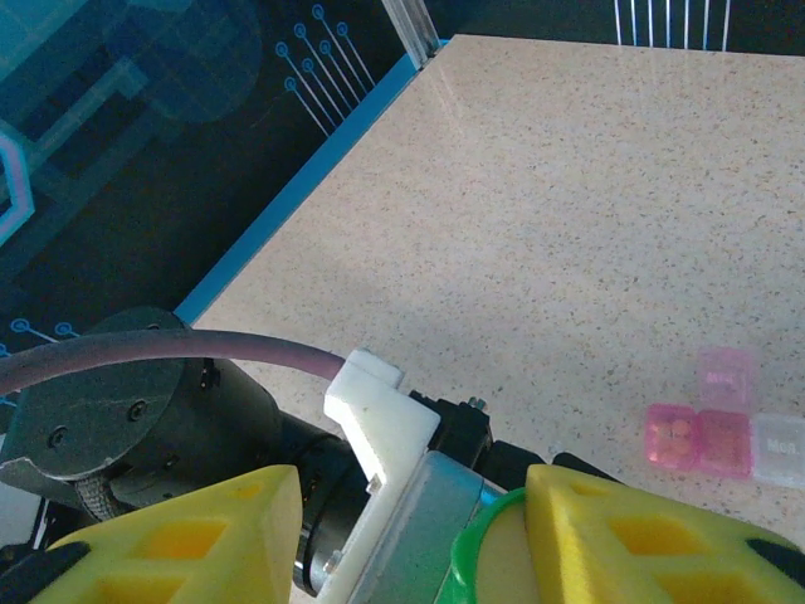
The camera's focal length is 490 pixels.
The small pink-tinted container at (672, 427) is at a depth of 31 cm.
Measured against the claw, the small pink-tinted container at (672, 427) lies right.
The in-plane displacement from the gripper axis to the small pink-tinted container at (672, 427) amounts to 17 cm to the right and 13 cm down.
